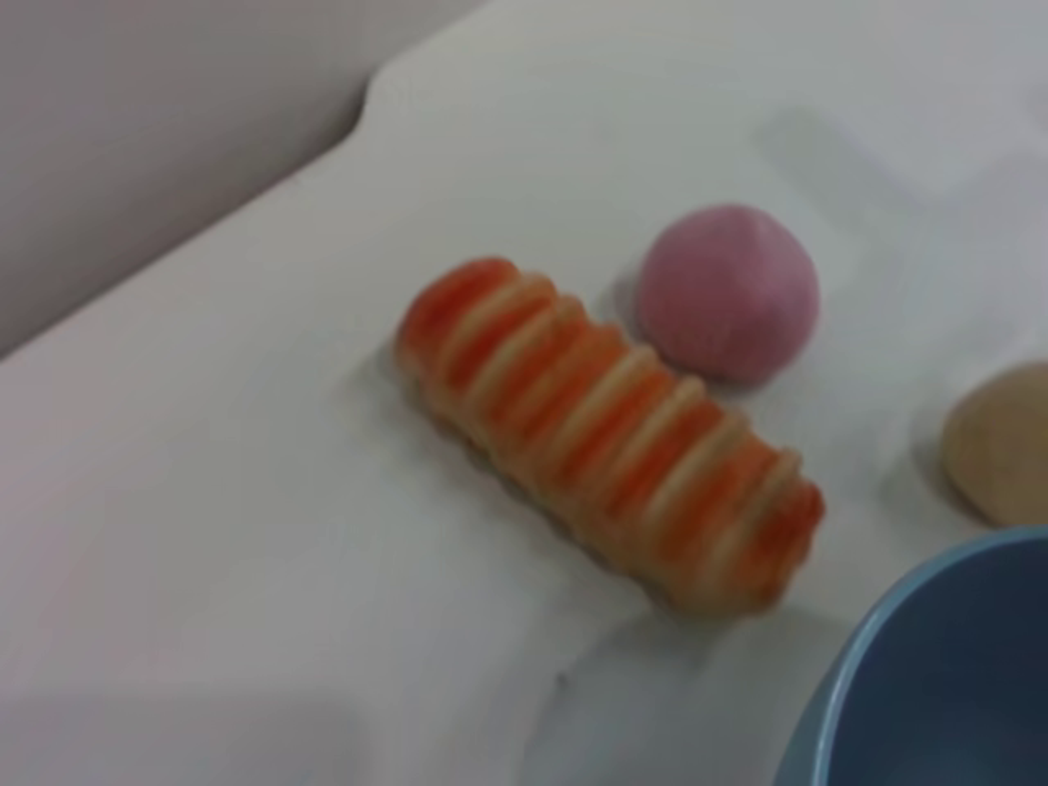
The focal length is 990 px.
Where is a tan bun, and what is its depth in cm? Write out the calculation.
Pixel: (1002, 444)
Endpoints: (993, 377), (993, 523)
Span in the image = 523 − 377 = 146 px
Physical span ≈ 4.8 cm
Distance = focal length × physical span ÷ span in the image = 990 × 4.8 ÷ 146 = 32.5 cm
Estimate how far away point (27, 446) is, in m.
0.298
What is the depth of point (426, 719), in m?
0.264
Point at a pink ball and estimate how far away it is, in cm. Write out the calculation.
Pixel: (727, 290)
Endpoints: (663, 232), (792, 360)
Span in the image = √((792 − 663)² + (360 − 232)²) = 182 px
Physical span ≈ 6.3 cm
Distance = focal length × physical span ÷ span in the image = 990 × 6.3 ÷ 182 = 34.3 cm
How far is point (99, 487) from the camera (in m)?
0.293
